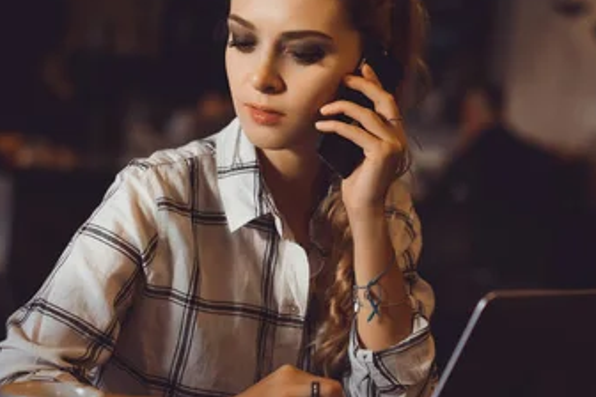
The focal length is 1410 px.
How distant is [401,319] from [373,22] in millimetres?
419

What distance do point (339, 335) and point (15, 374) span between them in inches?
21.3

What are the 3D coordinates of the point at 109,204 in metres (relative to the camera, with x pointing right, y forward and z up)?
(-0.25, 1.86, -0.01)

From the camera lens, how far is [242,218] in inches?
77.0

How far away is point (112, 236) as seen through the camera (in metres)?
1.82

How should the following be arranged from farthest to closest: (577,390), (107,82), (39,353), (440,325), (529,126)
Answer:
(107,82) → (529,126) → (440,325) → (39,353) → (577,390)

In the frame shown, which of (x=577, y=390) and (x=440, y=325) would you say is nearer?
(x=577, y=390)

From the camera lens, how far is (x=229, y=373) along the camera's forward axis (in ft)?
6.42

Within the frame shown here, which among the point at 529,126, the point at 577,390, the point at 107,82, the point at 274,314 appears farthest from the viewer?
the point at 107,82

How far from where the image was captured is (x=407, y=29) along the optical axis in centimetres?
212

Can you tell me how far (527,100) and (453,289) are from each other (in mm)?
3957

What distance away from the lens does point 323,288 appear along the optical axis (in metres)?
2.04

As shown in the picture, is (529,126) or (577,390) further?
(529,126)

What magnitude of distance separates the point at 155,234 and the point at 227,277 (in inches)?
5.4

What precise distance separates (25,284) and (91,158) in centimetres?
338

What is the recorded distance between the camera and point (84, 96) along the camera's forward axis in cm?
1029

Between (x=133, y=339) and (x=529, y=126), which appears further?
(x=529, y=126)

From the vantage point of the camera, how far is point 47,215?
21.7ft

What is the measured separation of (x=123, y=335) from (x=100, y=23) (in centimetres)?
919

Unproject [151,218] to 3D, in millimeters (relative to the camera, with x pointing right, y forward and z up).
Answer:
(-195, 1880, -27)

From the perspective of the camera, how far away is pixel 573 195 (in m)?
7.14

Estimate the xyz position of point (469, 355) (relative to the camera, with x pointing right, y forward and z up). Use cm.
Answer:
(15, 126, -14)

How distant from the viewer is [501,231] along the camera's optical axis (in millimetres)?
6809
